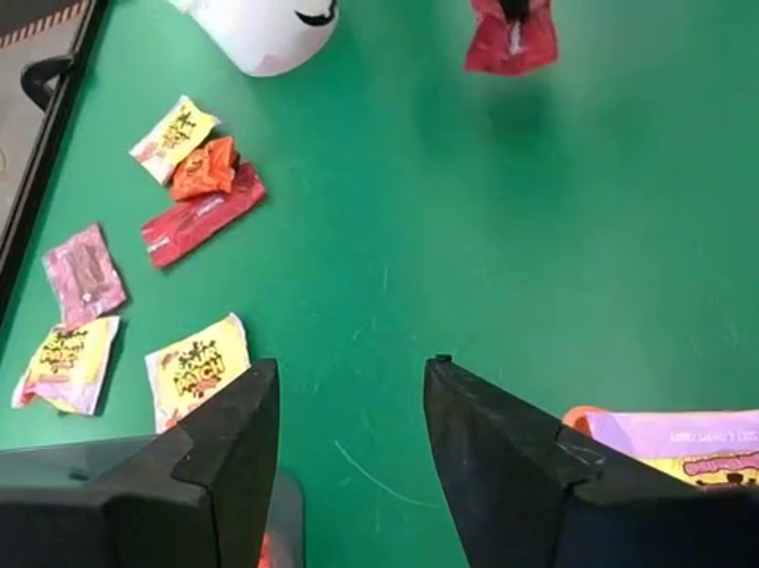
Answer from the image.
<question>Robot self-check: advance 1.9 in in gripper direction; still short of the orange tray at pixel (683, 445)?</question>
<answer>Yep.</answer>
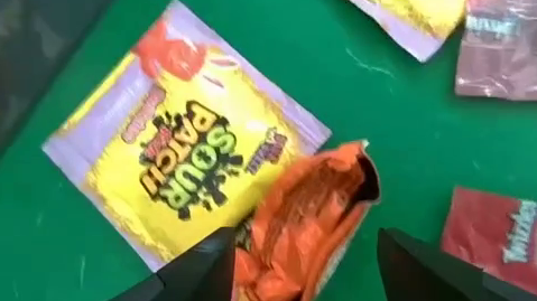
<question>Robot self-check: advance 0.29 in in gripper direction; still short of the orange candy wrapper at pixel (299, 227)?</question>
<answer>Yep.</answer>
